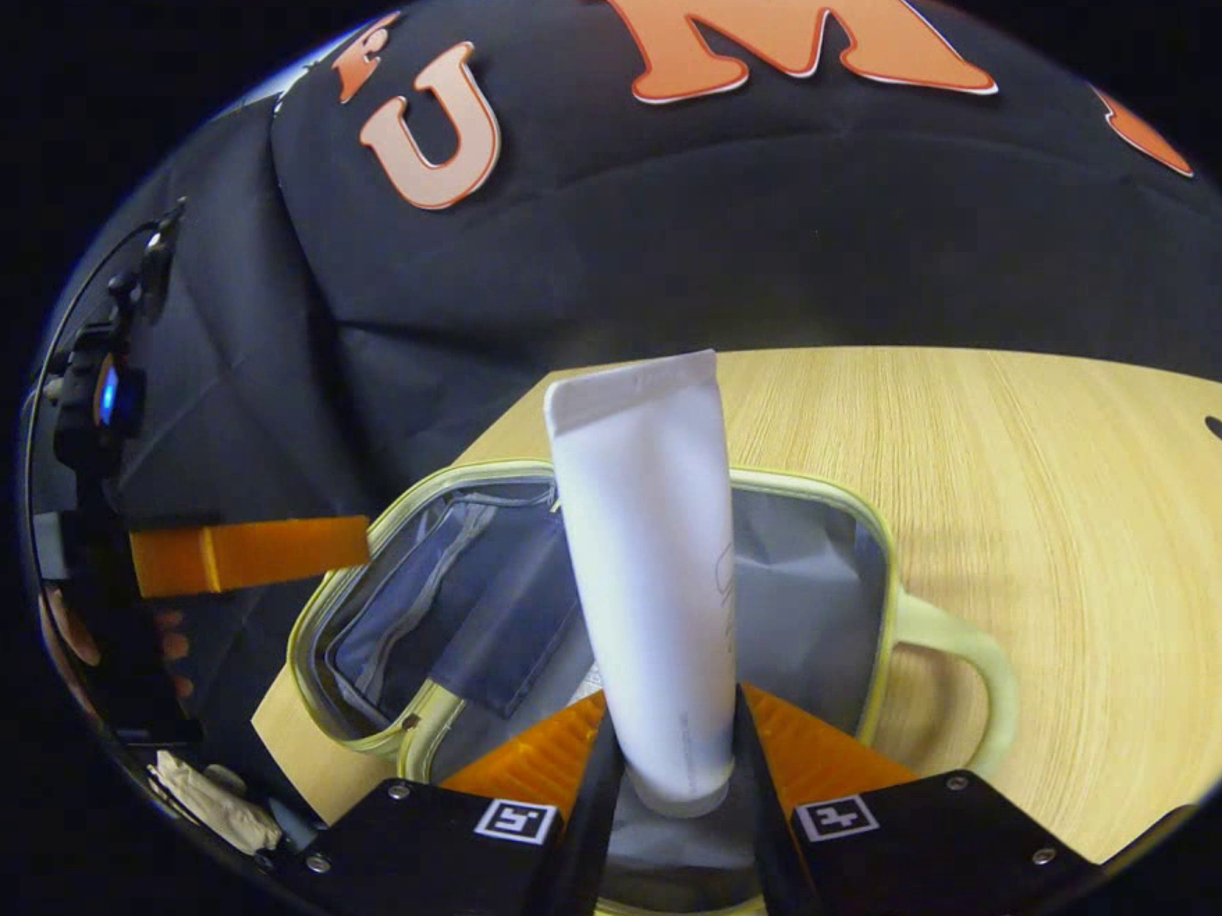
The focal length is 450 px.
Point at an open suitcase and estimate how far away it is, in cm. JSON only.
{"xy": [881, 542], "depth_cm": 21.1}
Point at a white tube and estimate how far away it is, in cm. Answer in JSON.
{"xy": [649, 557], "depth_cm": 8.7}
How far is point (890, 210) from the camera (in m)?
0.313
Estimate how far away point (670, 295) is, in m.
0.499
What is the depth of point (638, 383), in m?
0.080
